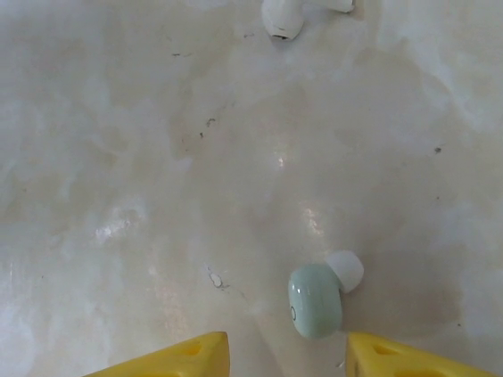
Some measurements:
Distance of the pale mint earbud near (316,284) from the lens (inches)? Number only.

4.3

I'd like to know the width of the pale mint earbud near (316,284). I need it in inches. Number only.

0.9

